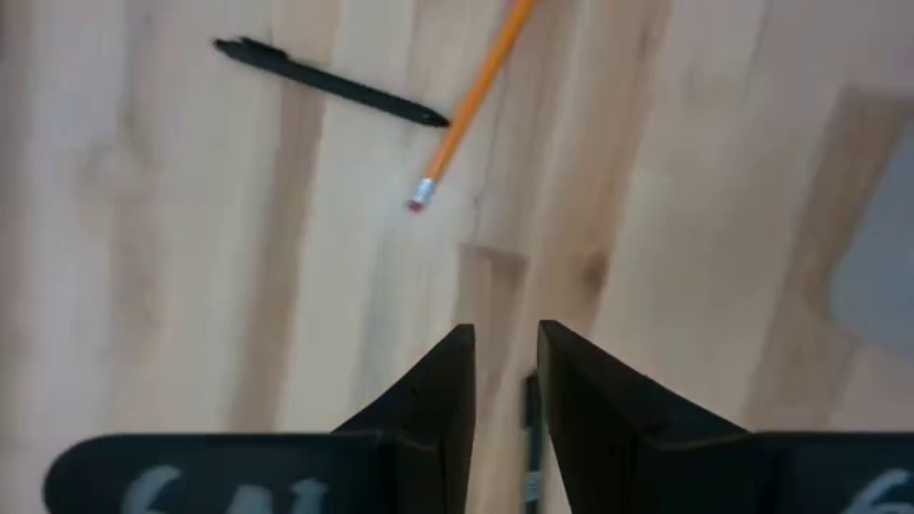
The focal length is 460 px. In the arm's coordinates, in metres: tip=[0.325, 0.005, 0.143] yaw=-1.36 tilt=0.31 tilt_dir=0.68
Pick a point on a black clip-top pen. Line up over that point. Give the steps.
Black clip-top pen: at (246, 50)
Where the gripper would land: (519, 276)
Gap right in the picture ≈ -0.156 m
Gap up in the picture ≈ 0.128 m
Picture right, in the arm's axes = (cos(yaw), sin(yaw)) = (cos(-1.36), sin(-1.36)) = (0.209, -0.978)
Picture up, in the arm's axes = (-sin(yaw), cos(yaw)) = (0.978, 0.209)
Move = gap right · picture right + gap up · picture up = -0.156 · (0.209, -0.978) + 0.128 · (0.978, 0.209) = (0.093, 0.179) m
New position = tip + move = (0.325, 0.005) + (0.093, 0.179) = (0.418, 0.184) m
Length of the move = √(0.093² + 0.179²) = 0.202 m
Lined up before moving (within 0.02 m)? 0.202 ≥ 0.02, so no
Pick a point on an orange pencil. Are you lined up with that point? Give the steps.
Orange pencil: at (426, 190)
Where the gripper would land: (519, 276)
Gap right in the picture ≈ -0.052 m
Gap up in the picture ≈ 0.048 m
Picture right, in the arm's axes = (cos(yaw), sin(yaw)) = (cos(-1.36), sin(-1.36)) = (0.209, -0.978)
Picture up, in the arm's axes = (-sin(yaw), cos(yaw)) = (0.978, 0.209)
Move = gap right · picture right + gap up · picture up = -0.052 · (0.209, -0.978) + 0.048 · (0.978, 0.209) = (0.036, 0.061) m
New position = tip + move = (0.325, 0.005) + (0.036, 0.061) = (0.361, 0.066) m
Length of the move = √(0.036² + 0.061²) = 0.071 m
Lined up (within 0.02 m)? 0.071 ≥ 0.02, so no
